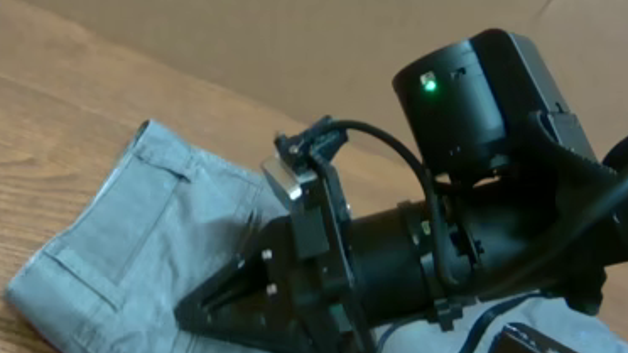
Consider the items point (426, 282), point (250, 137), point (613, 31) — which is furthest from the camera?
point (613, 31)

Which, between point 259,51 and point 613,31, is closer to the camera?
point 259,51

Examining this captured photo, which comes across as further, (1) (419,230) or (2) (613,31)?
(2) (613,31)

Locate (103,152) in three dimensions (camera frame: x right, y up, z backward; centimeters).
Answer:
(-16.0, 1.8, -39.9)

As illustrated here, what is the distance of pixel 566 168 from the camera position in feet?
0.836

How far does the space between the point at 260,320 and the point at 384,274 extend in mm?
66

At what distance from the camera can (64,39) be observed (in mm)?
503

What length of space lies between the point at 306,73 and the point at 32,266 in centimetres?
42.1

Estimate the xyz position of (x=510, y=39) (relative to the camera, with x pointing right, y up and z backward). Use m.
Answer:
(0.094, 0.067, -0.279)

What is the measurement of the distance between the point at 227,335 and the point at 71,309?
0.267 ft

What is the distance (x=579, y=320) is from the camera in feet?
1.974

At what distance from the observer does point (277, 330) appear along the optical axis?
27.5 cm

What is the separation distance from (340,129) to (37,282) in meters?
0.191

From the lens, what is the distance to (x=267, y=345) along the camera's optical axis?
0.927 ft

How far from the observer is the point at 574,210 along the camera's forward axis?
24.8 centimetres

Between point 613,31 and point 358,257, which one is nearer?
point 358,257

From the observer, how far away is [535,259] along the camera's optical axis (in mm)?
262

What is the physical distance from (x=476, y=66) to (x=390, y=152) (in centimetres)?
41.1

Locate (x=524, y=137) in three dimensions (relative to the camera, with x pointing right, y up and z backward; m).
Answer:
(0.097, 0.019, -0.273)

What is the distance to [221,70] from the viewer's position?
602mm

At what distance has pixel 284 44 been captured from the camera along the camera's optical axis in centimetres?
59.7

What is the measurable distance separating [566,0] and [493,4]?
0.261 feet

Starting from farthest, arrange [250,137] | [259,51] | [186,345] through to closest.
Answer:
[259,51]
[250,137]
[186,345]
